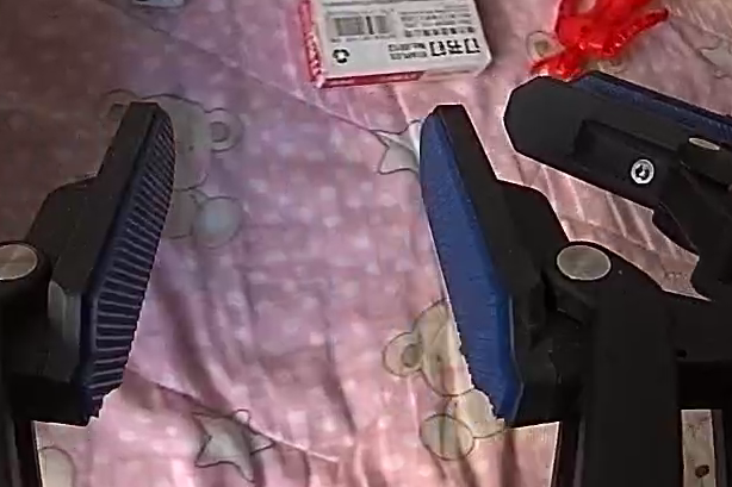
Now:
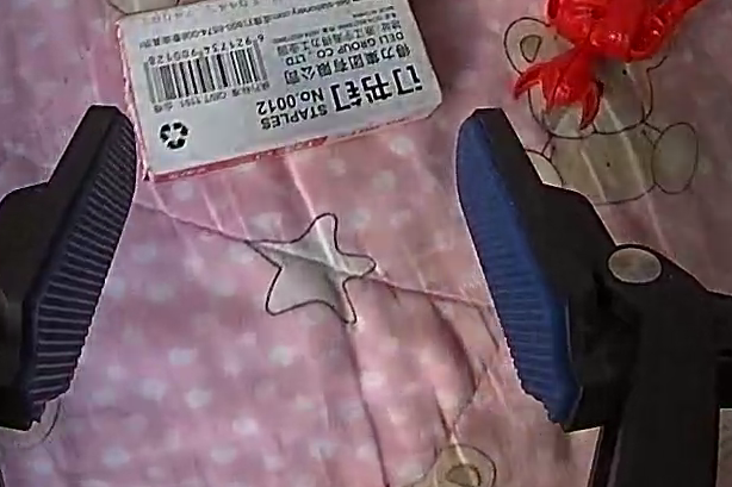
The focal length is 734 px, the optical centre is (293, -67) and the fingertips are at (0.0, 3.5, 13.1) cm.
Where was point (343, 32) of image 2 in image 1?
[438, 14]
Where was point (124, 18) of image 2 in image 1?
out of view
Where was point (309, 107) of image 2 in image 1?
[417, 52]
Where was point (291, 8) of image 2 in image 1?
out of view
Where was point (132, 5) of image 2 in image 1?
out of view
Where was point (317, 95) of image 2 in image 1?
[422, 46]
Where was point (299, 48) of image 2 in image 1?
[413, 19]
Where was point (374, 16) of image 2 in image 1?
[456, 8]
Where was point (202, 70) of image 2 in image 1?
[358, 23]
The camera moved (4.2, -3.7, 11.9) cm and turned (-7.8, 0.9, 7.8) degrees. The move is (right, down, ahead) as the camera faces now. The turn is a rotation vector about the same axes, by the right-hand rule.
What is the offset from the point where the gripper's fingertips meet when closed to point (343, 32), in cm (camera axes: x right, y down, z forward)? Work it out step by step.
Match in image 1: (438, 14)
Lens distortion: small
With the camera's turn undone = (438, 14) rotated by (7.8, -0.9, -7.8) degrees = (428, -106)
Disparity in y = -106 - 32 = -138 px
Pixels from centre = -106 - (-67) = -39 px
Depth = (focal length * move down - pixels from centre * move ahead) / disparity = (734 * (-3.7) - (-39) * 11.9) / (-138) = (-2715.8 - (-464.1)) / (-138) = -2251.7 / (-138) = 16.3 cm
Right of the camera = (x - centre x) * depth / focal length = (343 - 293) * 16.3 / 734 = 1.1 cm
Down from the camera = (y - centre y) * depth / focal length = (32 - (-67)) * 16.3 / 734 = 2.2 cm
From the fingertips = (right, down, depth) - fingertips = (1.1, 2.2, 16.3) - (0.0, 3.5, 13.1) = (1.1, -1.3, 3.2) cm
Would the fingertips close on that exact spot? no
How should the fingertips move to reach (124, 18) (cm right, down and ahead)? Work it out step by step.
Match in image 1: out of view, so can't triangulate
Depth by eye ≈ 16.2 cm
Right of the camera = (x - centre x) * depth / focal length = (124 - 293) * 16.2 / 734 = -3.7 cm
Down from the camera = (y - centre y) * depth / focal length = (18 - (-67)) * 16.2 / 734 = 1.9 cm
From the fingertips = (right, down, depth) - fingertips = (-3.7, 1.9, 16.2) - (0.0, 3.5, 13.1) = (-3.7, -1.6, 3.1) cm
Would the fingertips close on that exact spot? no
